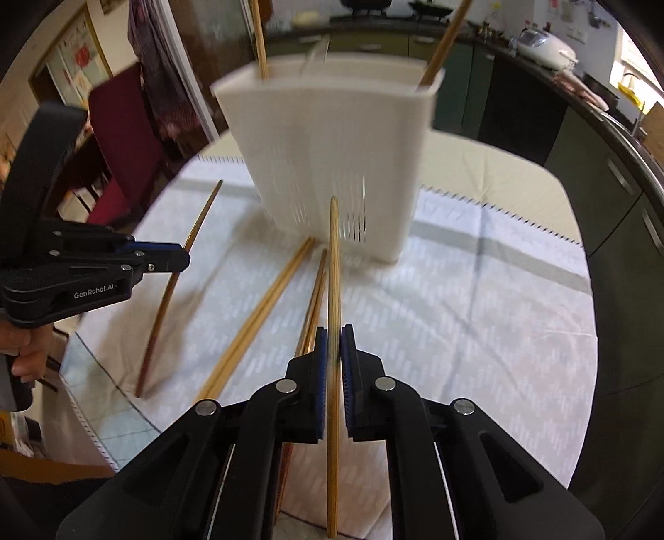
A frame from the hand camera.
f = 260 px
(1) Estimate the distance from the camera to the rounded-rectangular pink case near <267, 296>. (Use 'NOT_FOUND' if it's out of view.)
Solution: NOT_FOUND
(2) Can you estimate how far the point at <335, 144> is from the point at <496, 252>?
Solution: Somewhere around 19.1 cm.
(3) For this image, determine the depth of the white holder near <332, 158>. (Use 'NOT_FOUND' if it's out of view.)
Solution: 14.3 cm from the camera.
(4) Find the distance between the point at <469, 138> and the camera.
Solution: It's roughly 129.0 cm from the lens.
